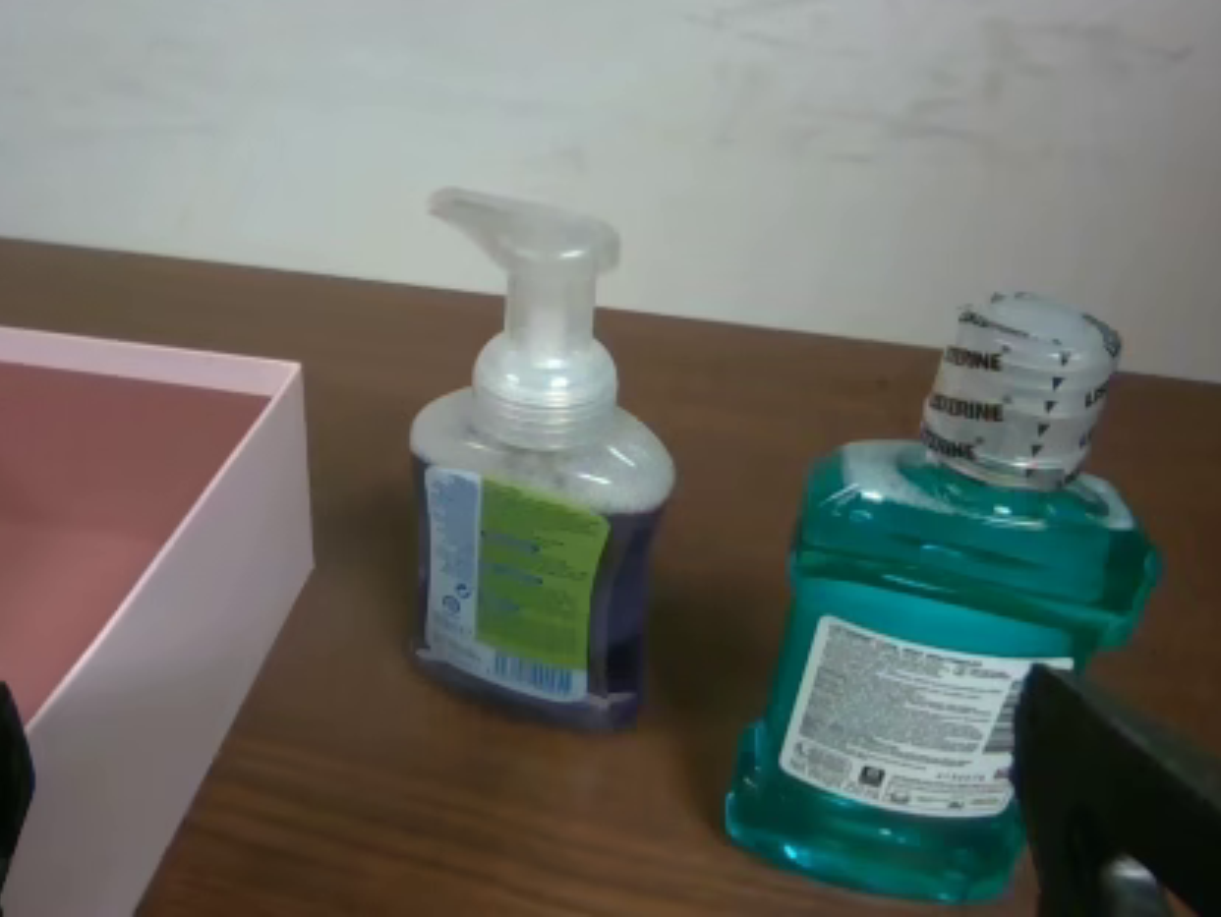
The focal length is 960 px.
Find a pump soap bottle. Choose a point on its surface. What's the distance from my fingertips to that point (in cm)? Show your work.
Where the fingertips would meet: pixel (485, 735), depth ≈ 9.5 cm
Pump soap bottle: pixel (541, 493), depth ≈ 27.1 cm
Forward = object depth - fingertip depth = 27.1 - 9.5 = 17.6 cm
Right of the fingertips ≈ 1.5 cm
Down from the fingertips ≈ -0.4 cm
Straight-line distance = √(forward² + right² + down²) = √(17.6² + 1.5² + (-0.4)²) = 17.7 cm
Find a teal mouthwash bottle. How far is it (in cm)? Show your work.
Position in the image: (962, 638)
Opposite edges: (791, 553), (1128, 639)
Size in the image = √((1128 - 791)² + (639 - 553)²) = 348 px
True size ≈ 7.4 cm
Depth = focal length × true size / size in the image = 960 × 7.4 / 348 = 20.4 cm
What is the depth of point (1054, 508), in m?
0.20
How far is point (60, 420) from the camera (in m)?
0.37
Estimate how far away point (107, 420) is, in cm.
36.3
